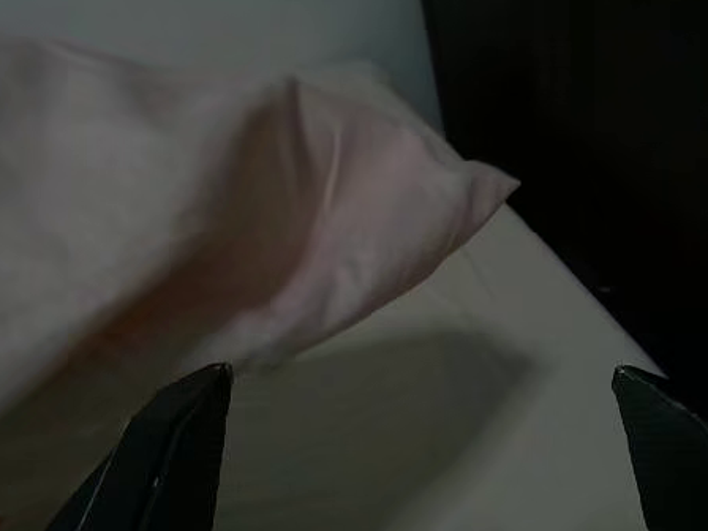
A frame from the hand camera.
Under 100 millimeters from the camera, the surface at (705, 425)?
Yes

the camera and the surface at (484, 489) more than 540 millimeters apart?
No

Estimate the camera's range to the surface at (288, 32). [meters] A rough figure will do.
Estimated at 0.89 meters.

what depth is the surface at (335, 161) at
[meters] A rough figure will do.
The depth is 0.22 meters.

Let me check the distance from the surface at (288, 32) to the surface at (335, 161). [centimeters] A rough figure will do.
Roughly 72 centimeters in a straight line.

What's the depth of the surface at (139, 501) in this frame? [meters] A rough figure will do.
Somewhere near 0.07 meters.

